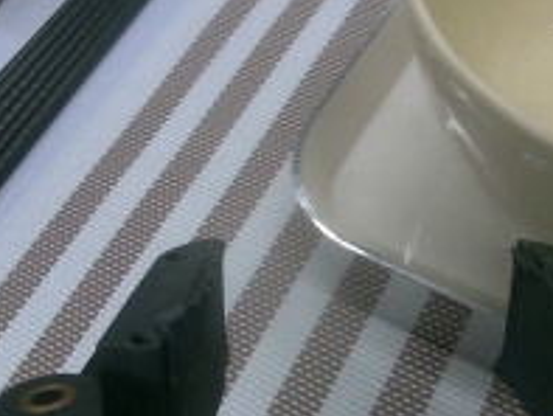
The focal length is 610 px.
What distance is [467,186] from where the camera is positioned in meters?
0.170

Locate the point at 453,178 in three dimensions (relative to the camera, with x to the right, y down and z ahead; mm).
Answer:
(50, -8, 172)

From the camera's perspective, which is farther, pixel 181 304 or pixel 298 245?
pixel 298 245

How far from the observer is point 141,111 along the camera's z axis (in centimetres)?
20.9

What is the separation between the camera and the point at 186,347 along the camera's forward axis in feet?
0.253

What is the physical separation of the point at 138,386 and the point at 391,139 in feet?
0.426

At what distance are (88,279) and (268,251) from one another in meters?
0.053

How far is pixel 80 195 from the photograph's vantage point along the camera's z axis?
19.5 cm

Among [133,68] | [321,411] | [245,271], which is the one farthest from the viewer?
[133,68]

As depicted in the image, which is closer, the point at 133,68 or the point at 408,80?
the point at 408,80

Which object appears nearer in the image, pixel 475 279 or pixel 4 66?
pixel 475 279

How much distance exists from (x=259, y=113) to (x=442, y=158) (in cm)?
6.0

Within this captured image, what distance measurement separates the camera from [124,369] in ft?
0.231

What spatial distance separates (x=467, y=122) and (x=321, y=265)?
2.66 inches

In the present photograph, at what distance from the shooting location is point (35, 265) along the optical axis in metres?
0.185

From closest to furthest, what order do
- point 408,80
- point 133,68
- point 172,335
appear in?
point 172,335, point 408,80, point 133,68

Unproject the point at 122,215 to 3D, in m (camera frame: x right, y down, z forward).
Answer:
(-0.046, 0.002, 0.188)

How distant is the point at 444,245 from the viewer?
162 mm

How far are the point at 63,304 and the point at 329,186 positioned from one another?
0.083m

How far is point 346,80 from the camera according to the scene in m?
0.175

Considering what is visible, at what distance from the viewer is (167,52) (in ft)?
0.729

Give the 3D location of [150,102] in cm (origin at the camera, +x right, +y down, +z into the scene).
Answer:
(-4.2, -3.5, 21.1)
